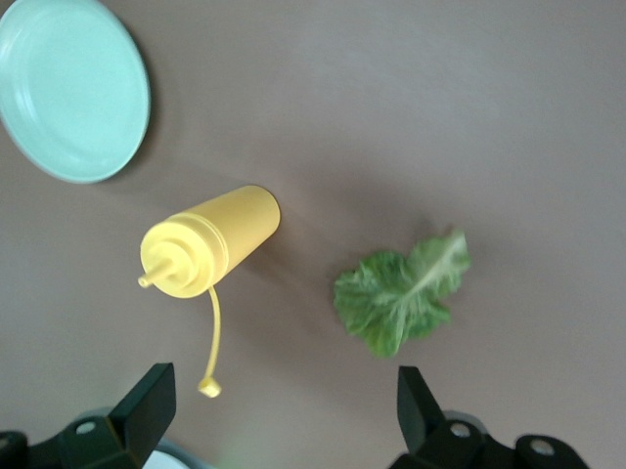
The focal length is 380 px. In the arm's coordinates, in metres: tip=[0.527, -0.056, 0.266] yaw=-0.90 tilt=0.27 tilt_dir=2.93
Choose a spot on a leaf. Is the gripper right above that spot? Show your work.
Leaf: pixel (387, 305)
Spot straight below the gripper: (353, 222)
Gap right in the picture ≈ 0.041 m
Gap up in the picture ≈ -0.089 m
Picture right, in the arm's axes = (cos(yaw), sin(yaw)) = (cos(-0.90), sin(-0.90)) = (0.622, -0.783)
Picture up, in the arm's axes = (-sin(yaw), cos(yaw)) = (0.783, 0.622)
Move = gap right × picture right + gap up × picture up = 0.041 × (0.622, -0.783) + (-0.089) × (0.783, 0.622) = (-0.044, -0.087) m
Target = tip + move = (0.527, -0.056) + (-0.044, -0.087) = (0.483, -0.143) m
Distance to move = √((-0.044)² + (-0.087)²) = 0.097 m
Lined up (within 0.02 m)? 0.097 ≥ 0.02, so no
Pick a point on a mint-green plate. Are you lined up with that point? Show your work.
Mint-green plate: pixel (74, 90)
Spot straight below the gripper: (353, 222)
Gap right in the picture ≈ -0.324 m
Gap up in the picture ≈ 0.146 m
Picture right, in the arm's axes = (cos(yaw), sin(yaw)) = (cos(-0.90), sin(-0.90)) = (0.622, -0.783)
Picture up, in the arm's axes = (-sin(yaw), cos(yaw)) = (0.783, 0.622)
Move = gap right × picture right + gap up × picture up = -0.324 × (0.622, -0.783) + 0.146 × (0.783, 0.622) = (-0.087, 0.345) m
Target = tip + move = (0.527, -0.056) + (-0.087, 0.345) = (0.440, 0.289) m
Distance to move = √((-0.087)² + 0.345²) = 0.356 m
Lined up (within 0.02 m)? 0.356 ≥ 0.02, so no
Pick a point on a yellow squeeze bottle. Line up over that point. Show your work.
Yellow squeeze bottle: pixel (199, 244)
Spot straight below the gripper: (353, 222)
Gap right in the picture ≈ -0.096 m
Gap up in the picture ≈ 0.020 m, ignoring height (the point only appears below the landing spot because of the viewpoint)
Picture right, in the arm's axes = (cos(yaw), sin(yaw)) = (cos(-0.90), sin(-0.90)) = (0.622, -0.783)
Picture up, in the arm's axes = (-sin(yaw), cos(yaw)) = (0.783, 0.622)
Move = gap right × picture right + gap up × picture up = -0.096 × (0.622, -0.783) + 0.020 × (0.783, 0.622) = (-0.044, 0.088) m
Target = tip + move = (0.527, -0.056) + (-0.044, 0.088) = (0.483, 0.032) m
Distance to move = √((-0.044)² + 0.088²) = 0.098 m
Lined up before the move (within 0.02 m)? 0.098 ≥ 0.02, so no
